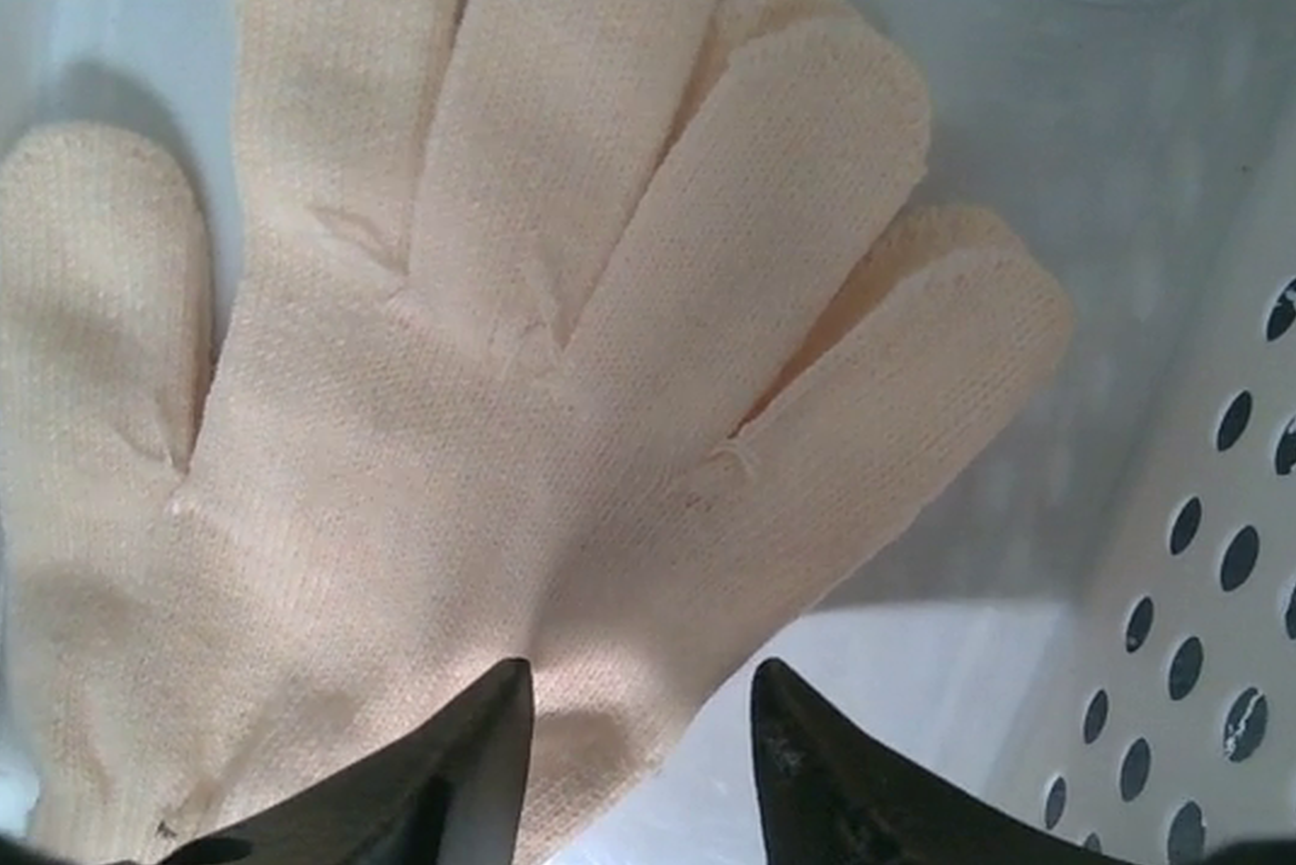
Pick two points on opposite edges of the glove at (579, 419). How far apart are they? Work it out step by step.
Physical size ≈ 15.5 cm
Edges: (1, 419), (1006, 419)
Size in the image = 1006 - 1 = 1005 px
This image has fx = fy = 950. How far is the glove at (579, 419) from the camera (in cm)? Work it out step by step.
Depth = focal length × physical size / size in the image = 950 × 15.5 / 1005 = 14.7 cm
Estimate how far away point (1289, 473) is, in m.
0.11
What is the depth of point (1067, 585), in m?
0.15
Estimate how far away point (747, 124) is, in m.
0.12
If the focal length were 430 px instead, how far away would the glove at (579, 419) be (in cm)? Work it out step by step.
Depth = focal length × physical size / size in the image = 430 × 15.5 / 1005 = 6.6 cm
